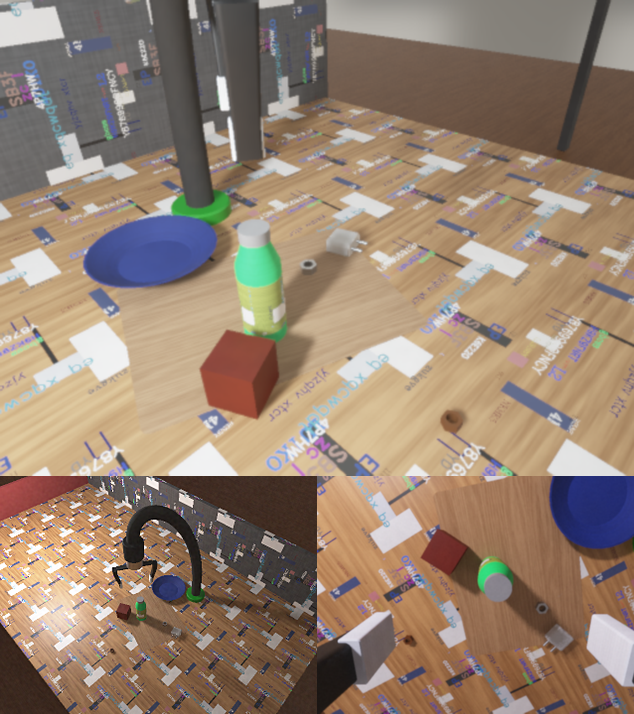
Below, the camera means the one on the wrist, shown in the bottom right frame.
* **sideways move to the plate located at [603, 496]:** Right: 0.19 metres
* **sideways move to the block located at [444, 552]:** Left: 0.06 metres
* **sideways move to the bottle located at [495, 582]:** Right: 0.01 metres
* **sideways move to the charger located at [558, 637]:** Right: 0.13 metres
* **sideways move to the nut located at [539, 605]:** Right: 0.10 metres
